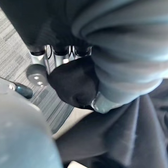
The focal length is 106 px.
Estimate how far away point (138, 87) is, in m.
0.073
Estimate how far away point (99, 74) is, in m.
0.080
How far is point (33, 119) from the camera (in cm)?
9.0
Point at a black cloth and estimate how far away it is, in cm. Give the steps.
Position in the image: (75, 84)
Edges: (68, 62), (81, 108)
Size in pixels = √((81 - 68)² + (108 - 62)²) = 48 px
Actual size ≈ 5.1 cm
Depth = focal length × actual size / size in pixels = 106 × 5.1 / 48 = 11.3 cm
